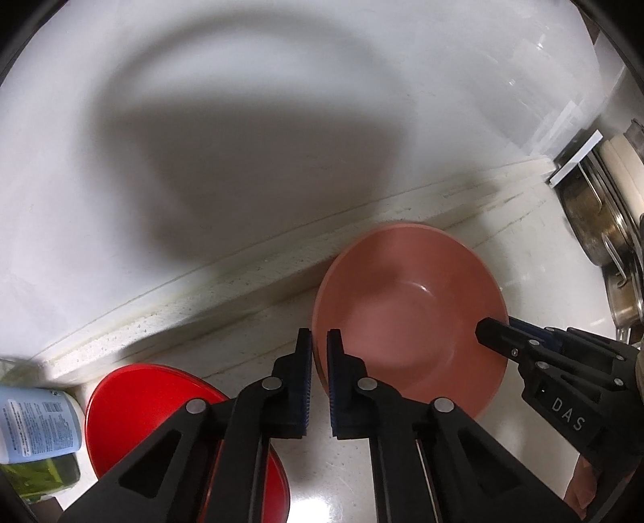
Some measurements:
Query: Find the distance between the point at <524, 250> and the camera. Answer in cm.
Result: 21.3 centimeters
Query: In this image, is the point at <490, 254> over 9.7 centimeters away from the camera?
Result: yes
Query: I need to know: is the point at <485, 404> over 20 centimeters from the camera?
Result: no
Query: Can you tell me which is farther away, the point at <167, 408> or the point at <433, 75>?
Result: the point at <167, 408>
Query: closest to cam between the point at <508, 377> and the point at <179, 86>?
Result: the point at <179, 86>
